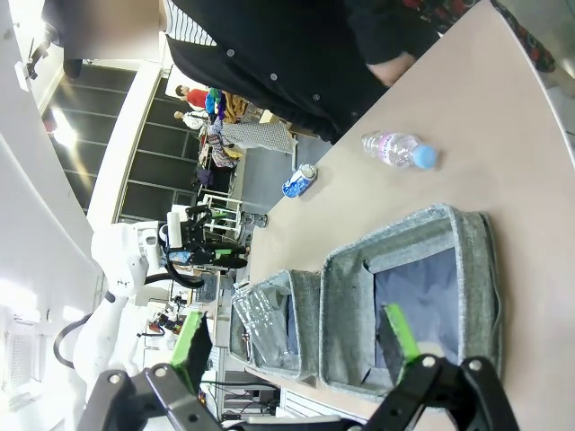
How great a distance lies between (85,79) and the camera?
5.371 meters

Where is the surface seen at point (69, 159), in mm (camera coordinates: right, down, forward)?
(-4123, -1171, 5058)

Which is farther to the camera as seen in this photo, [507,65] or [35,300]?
[35,300]

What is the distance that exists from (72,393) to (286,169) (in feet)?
13.794

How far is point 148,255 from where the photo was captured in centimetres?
68.1

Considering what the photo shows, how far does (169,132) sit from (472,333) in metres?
7.065

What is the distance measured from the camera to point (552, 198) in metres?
0.258

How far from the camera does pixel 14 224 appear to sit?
2.132 m

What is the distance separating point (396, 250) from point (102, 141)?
6.437 metres

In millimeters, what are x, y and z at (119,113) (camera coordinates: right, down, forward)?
(-3402, -2180, 5685)

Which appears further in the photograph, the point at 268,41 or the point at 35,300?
the point at 35,300

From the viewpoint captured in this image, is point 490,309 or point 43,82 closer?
point 490,309

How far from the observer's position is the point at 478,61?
0.365 m

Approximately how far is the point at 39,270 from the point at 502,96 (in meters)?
3.789

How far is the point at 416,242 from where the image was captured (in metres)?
0.440

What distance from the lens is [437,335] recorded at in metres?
0.376

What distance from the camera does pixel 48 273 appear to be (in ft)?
9.529

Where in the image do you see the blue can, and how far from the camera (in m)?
(300, 180), 0.845 m
